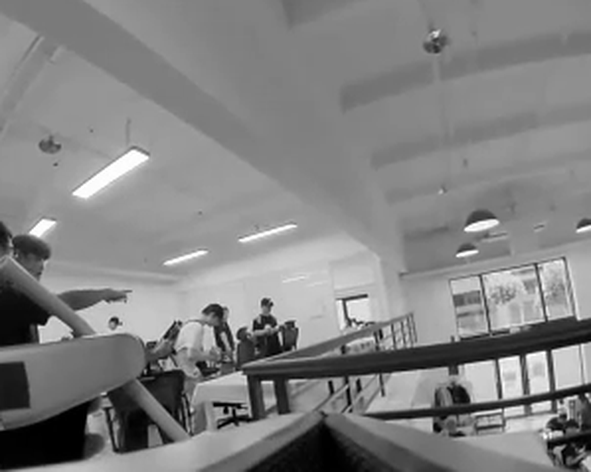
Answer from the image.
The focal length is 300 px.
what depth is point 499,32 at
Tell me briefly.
Point 499,32 sits 2.29 metres from the camera.
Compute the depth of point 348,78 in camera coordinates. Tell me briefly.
Point 348,78 has a depth from the camera of 2.99 metres.
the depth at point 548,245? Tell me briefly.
In this image, the depth of point 548,245 is roughly 4.75 metres.
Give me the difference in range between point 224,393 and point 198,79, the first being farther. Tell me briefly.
The difference in camera distance, point 224,393 minus point 198,79, is 0.92 metres.
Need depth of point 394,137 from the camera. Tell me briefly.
In camera coordinates, point 394,137 has a depth of 4.01 metres.
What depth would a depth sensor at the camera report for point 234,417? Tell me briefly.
Point 234,417 appears at a camera distance of 2.95 metres.
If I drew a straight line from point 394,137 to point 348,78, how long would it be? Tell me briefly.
The 3D distance between point 394,137 and point 348,78 comes to 1.34 metres.
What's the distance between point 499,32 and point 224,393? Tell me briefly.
The distance from point 499,32 to point 224,393 is 4.12 metres.
